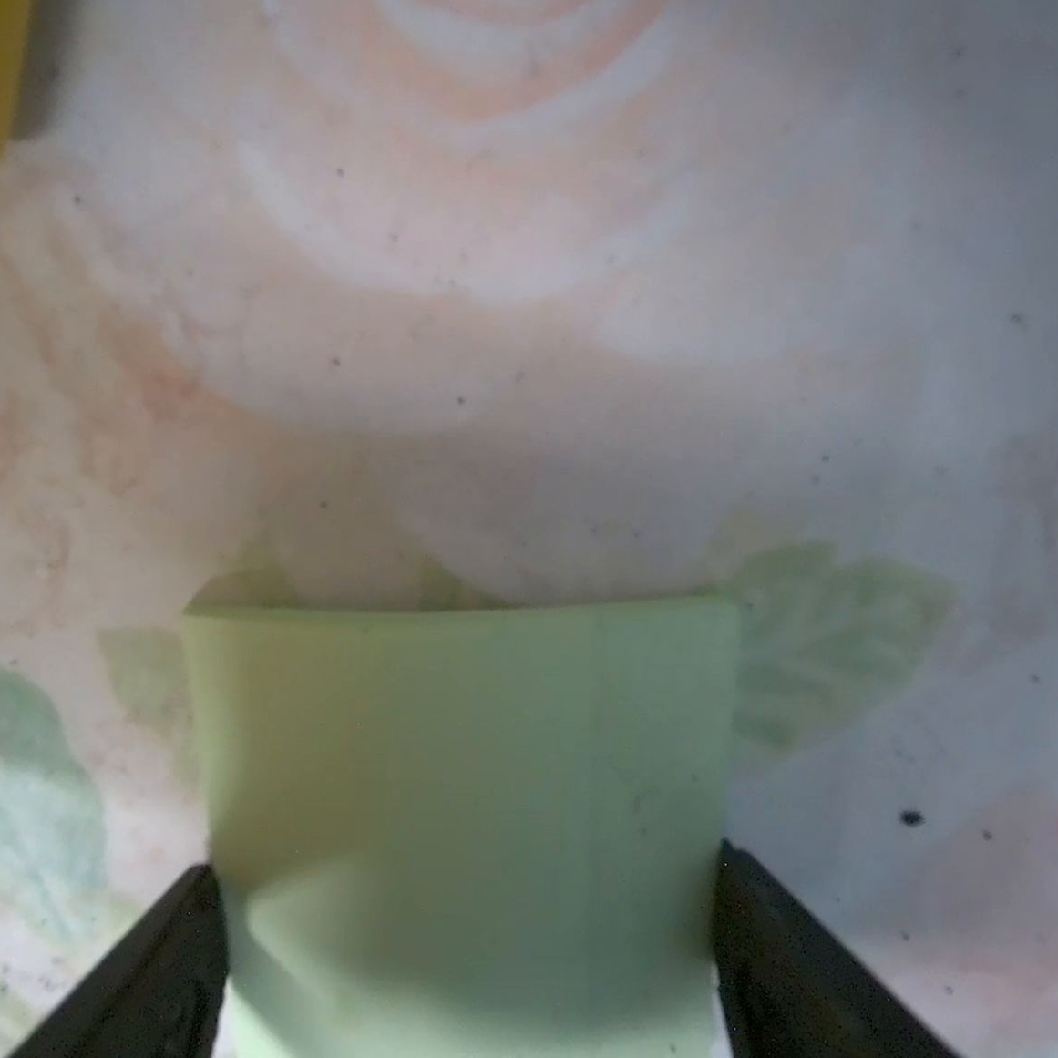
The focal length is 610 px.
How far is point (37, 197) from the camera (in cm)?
7.7
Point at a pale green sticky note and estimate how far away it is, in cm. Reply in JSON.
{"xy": [464, 769], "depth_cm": 8.0}
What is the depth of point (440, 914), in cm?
8.3
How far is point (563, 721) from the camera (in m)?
0.08
